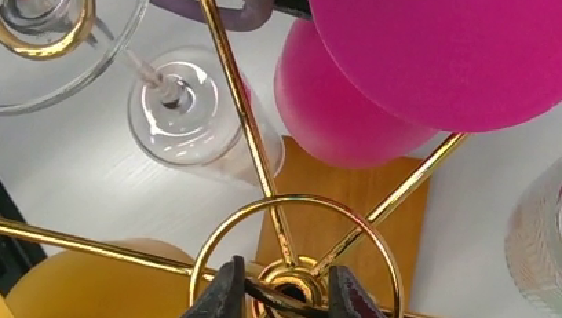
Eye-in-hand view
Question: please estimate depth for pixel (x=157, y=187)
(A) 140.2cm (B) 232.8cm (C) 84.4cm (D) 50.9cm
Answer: (D) 50.9cm

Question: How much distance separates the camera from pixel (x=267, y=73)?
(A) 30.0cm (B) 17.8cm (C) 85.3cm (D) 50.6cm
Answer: (D) 50.6cm

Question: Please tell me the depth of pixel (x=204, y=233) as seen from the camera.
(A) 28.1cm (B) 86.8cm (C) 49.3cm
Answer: (C) 49.3cm

